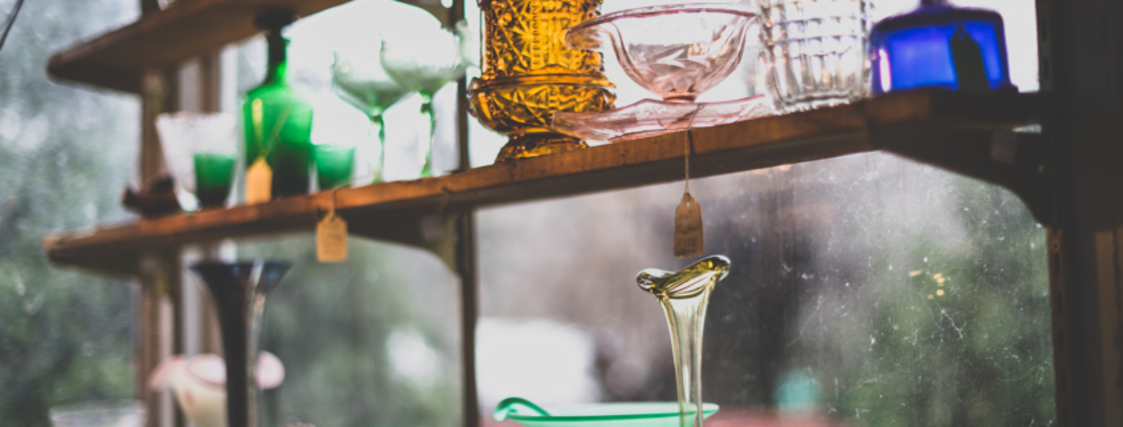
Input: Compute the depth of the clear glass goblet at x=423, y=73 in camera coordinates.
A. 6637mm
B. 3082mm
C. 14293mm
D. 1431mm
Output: D.
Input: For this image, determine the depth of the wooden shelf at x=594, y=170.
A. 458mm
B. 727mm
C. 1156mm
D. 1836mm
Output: C.
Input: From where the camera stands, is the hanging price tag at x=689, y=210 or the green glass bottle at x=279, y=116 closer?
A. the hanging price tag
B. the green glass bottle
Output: A.
